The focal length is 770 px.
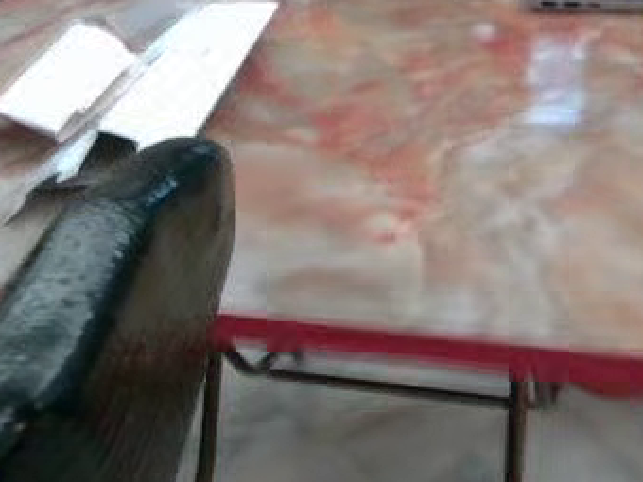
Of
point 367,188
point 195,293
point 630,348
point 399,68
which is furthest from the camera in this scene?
point 399,68

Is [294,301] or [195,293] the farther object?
[294,301]

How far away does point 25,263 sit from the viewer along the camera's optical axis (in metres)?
0.070

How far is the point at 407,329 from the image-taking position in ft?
1.030

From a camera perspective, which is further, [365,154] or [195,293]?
[365,154]

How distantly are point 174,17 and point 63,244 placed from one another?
0.575 m

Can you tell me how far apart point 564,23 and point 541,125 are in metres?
0.221

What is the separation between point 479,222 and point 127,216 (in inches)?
12.47

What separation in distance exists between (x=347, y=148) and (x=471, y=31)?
0.793 feet

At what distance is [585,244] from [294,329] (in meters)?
0.140

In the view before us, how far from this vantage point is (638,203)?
0.376m

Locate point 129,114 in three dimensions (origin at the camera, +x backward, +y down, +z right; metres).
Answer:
(-0.451, -0.074, -0.111)

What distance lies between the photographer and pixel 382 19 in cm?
69.0

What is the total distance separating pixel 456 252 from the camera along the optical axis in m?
0.355

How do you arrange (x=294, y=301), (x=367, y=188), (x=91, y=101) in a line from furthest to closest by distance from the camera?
(x=91, y=101) → (x=367, y=188) → (x=294, y=301)

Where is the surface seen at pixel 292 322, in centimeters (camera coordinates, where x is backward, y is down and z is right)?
(-32.8, 3.4, -1.2)

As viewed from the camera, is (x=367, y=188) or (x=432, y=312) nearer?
(x=432, y=312)

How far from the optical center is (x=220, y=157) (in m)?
0.096

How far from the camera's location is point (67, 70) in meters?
0.510

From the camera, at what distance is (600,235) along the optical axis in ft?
1.166

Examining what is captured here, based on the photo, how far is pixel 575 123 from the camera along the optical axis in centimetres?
46.2

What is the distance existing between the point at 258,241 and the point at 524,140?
17.5cm

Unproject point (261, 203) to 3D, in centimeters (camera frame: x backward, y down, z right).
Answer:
(-41.5, -2.1, -3.2)
